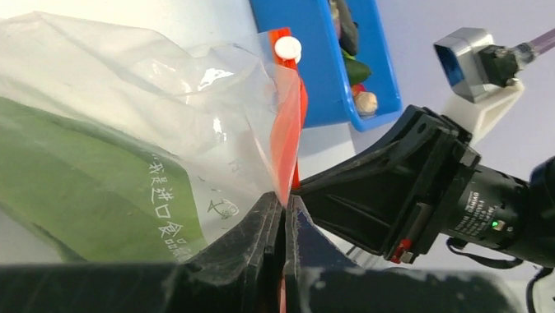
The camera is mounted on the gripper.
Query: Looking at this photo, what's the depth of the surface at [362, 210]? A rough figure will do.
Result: 24 centimeters.
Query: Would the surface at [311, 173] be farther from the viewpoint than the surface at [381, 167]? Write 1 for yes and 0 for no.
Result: 1
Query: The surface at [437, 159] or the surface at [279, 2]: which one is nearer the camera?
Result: The surface at [437, 159].
